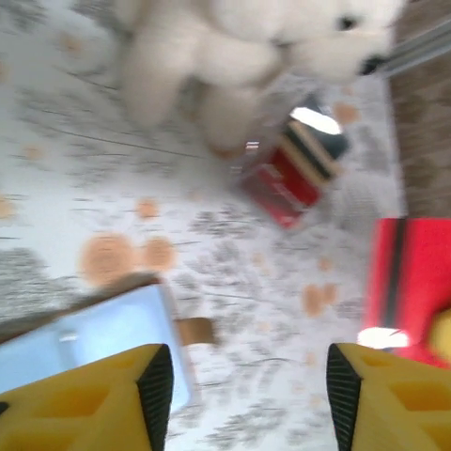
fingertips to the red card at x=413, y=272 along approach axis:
1.9 inches
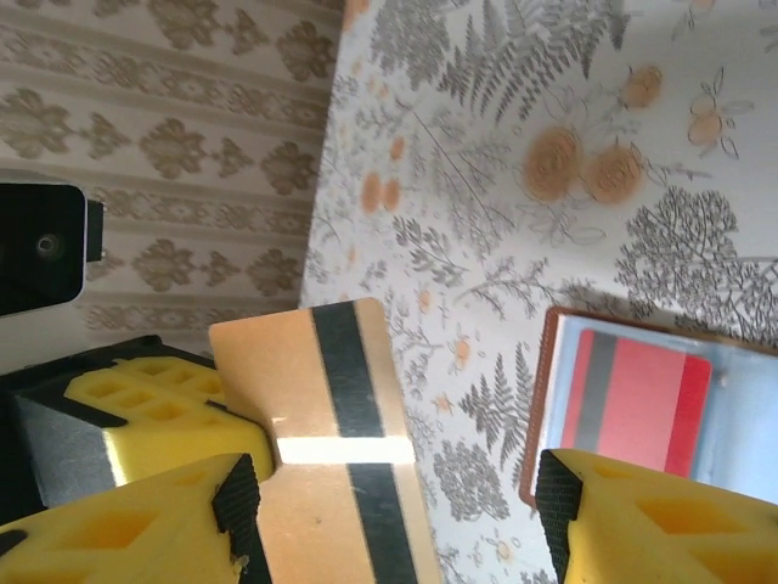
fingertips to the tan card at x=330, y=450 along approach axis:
0.9 inches
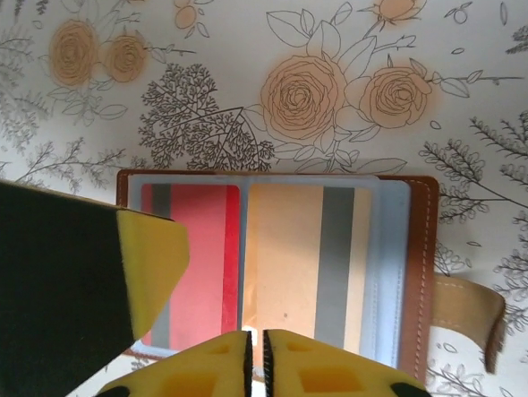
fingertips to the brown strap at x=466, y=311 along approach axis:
1.5 inches
